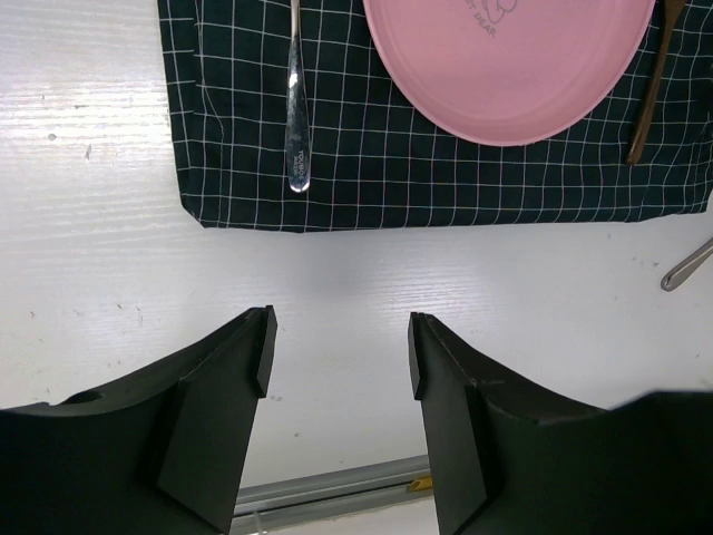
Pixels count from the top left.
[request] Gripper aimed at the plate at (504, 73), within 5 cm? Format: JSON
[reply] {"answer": false}
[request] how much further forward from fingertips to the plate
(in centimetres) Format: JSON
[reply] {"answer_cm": 20.9}
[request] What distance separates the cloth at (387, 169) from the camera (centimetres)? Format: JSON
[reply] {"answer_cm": 29.3}
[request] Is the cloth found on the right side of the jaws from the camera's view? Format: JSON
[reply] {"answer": true}
